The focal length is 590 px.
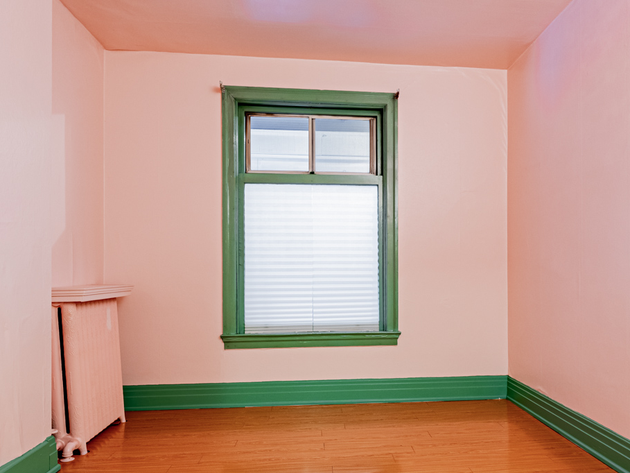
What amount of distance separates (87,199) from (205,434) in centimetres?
165

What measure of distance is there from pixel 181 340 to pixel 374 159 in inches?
75.5

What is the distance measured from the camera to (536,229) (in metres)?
3.67

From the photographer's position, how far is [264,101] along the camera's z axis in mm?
4368

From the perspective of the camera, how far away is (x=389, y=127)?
4311 millimetres

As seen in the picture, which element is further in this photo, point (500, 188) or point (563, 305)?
point (500, 188)

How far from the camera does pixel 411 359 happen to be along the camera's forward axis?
4249mm

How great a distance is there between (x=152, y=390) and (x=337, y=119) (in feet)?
7.73

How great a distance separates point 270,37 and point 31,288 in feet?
7.03

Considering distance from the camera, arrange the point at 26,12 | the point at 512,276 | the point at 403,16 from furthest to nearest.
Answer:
the point at 512,276 > the point at 403,16 > the point at 26,12

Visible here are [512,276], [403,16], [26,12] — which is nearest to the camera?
[26,12]

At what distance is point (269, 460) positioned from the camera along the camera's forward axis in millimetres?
2979

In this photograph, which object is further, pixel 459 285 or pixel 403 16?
pixel 459 285

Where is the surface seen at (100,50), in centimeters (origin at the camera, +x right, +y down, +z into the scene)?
(-139, -122, 427)

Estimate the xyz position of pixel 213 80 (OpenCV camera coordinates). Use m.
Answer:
(-0.67, -1.08, 4.34)

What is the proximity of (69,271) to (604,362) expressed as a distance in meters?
2.97

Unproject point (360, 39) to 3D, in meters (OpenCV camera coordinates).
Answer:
(0.32, -1.27, 3.91)

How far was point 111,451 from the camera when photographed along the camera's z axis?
3257 mm

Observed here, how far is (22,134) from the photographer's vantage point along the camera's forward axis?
108 inches

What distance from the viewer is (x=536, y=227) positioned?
3.69 metres

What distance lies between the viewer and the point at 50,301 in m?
2.96

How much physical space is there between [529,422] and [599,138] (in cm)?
183
